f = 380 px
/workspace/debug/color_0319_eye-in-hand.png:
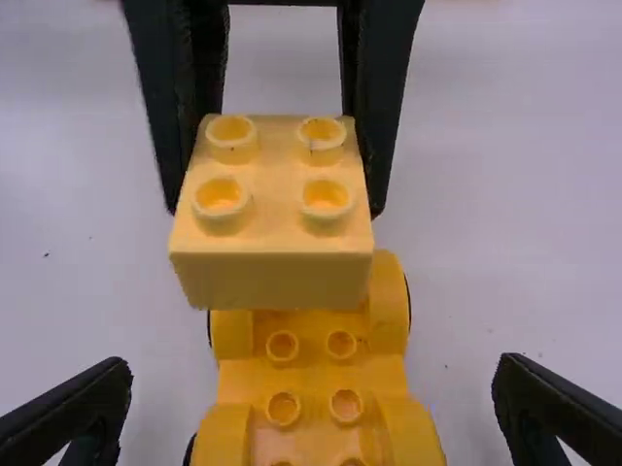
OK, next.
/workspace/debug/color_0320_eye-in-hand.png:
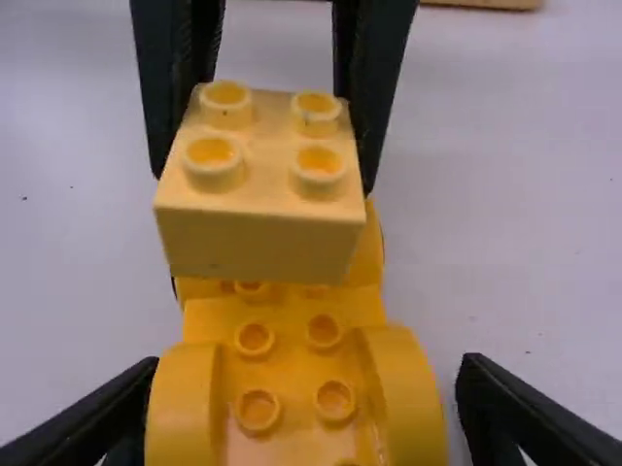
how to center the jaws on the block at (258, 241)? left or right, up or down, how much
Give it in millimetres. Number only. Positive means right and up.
[-9, 45]
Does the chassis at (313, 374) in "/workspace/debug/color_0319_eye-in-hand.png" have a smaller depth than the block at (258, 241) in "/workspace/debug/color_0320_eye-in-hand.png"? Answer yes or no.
No.
